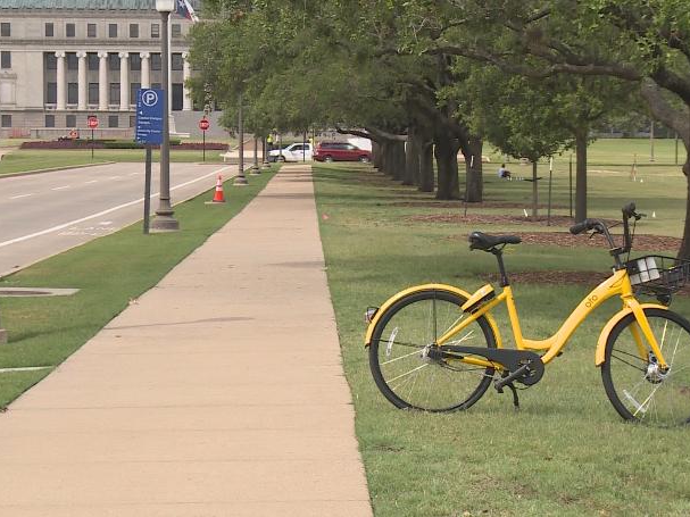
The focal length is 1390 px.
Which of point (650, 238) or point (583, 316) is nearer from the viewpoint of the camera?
point (583, 316)

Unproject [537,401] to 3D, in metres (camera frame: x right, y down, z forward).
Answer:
(1.27, 0.95, 9.23)

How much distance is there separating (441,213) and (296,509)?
32.3m

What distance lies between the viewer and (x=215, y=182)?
62494 mm

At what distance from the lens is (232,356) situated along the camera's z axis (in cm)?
1153

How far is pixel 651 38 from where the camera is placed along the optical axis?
1355 cm

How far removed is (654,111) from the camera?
19.1 m

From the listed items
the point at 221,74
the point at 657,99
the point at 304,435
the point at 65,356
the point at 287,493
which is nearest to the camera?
the point at 287,493

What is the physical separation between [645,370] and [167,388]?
350cm

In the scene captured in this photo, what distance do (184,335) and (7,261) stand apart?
416 inches

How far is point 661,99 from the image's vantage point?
62.8ft

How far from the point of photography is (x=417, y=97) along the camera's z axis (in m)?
41.2

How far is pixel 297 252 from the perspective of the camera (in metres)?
23.6

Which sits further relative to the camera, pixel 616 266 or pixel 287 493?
pixel 616 266

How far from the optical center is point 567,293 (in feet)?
55.1

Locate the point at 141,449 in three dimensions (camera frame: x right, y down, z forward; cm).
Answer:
(-115, 108, 783)

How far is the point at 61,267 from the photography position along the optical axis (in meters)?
20.4

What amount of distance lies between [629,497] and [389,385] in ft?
8.10

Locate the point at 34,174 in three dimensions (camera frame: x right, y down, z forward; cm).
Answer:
(-1576, -427, 7043)

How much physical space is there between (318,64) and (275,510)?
3098 centimetres

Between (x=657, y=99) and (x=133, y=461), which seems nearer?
(x=133, y=461)

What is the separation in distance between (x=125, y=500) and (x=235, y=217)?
28424mm

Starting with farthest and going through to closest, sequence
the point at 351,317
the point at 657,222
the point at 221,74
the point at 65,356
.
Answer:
the point at 221,74 > the point at 657,222 > the point at 351,317 > the point at 65,356
